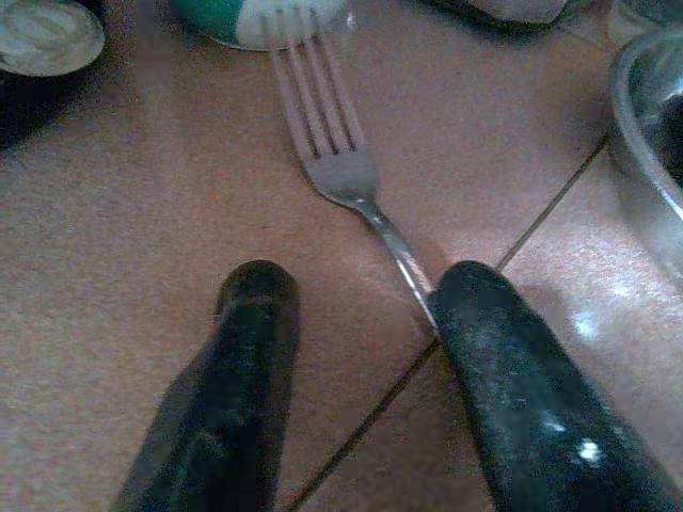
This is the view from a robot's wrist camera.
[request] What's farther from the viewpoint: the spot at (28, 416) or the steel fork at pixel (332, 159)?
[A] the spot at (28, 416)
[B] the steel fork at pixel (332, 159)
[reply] B
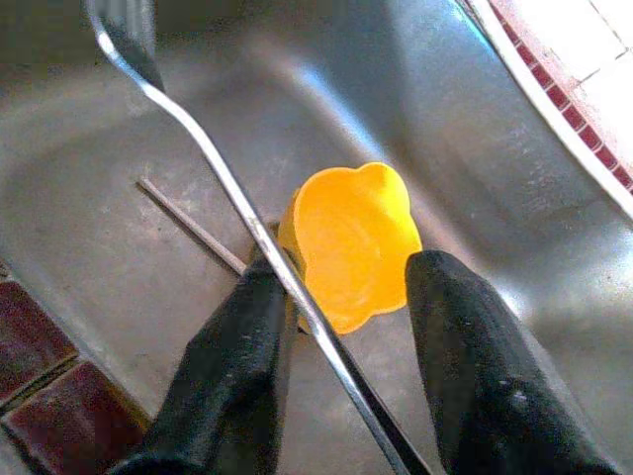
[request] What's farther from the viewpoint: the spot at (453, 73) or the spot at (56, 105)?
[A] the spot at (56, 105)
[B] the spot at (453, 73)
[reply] B
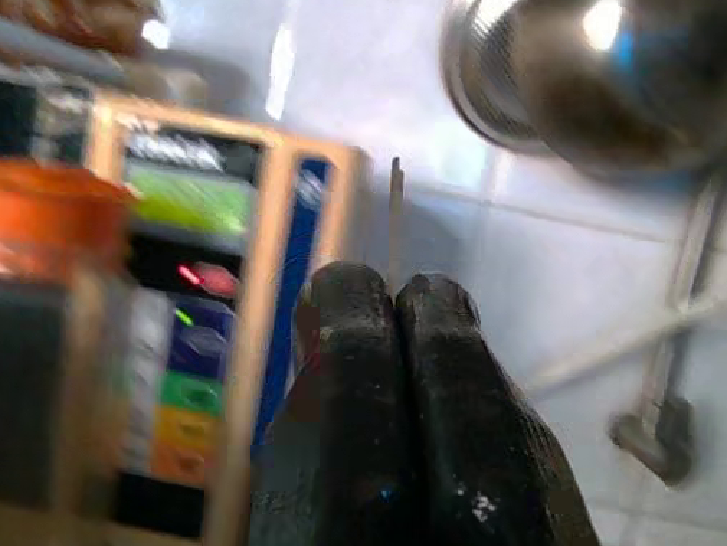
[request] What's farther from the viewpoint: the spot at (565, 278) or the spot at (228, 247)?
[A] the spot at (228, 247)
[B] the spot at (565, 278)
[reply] B
